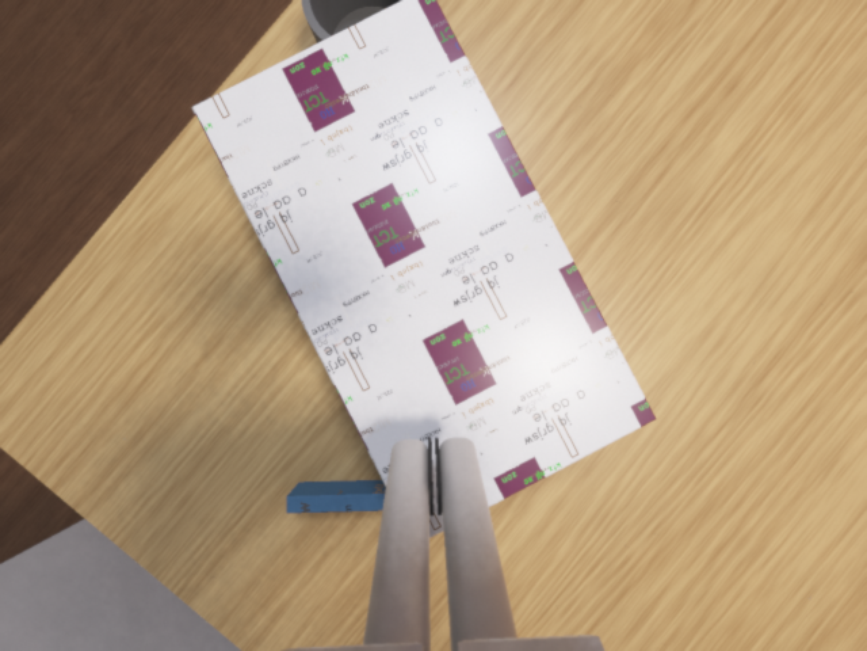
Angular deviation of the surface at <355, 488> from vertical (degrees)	1 degree
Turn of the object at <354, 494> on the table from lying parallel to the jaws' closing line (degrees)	1 degree
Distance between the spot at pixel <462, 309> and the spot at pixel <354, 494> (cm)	12 cm
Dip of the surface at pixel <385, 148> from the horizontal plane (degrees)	0 degrees
